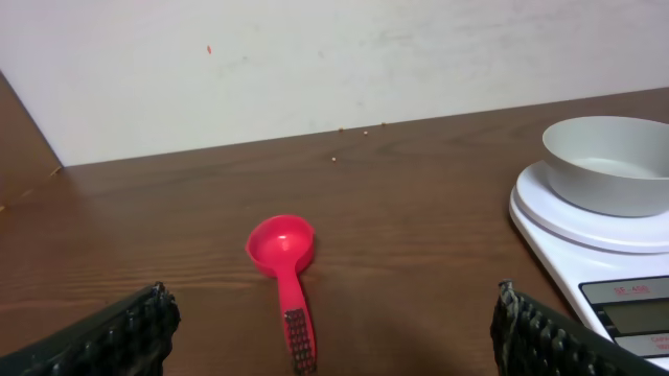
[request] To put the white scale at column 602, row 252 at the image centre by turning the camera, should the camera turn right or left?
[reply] right
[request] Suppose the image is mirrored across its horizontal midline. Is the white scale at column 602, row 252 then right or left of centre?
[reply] right
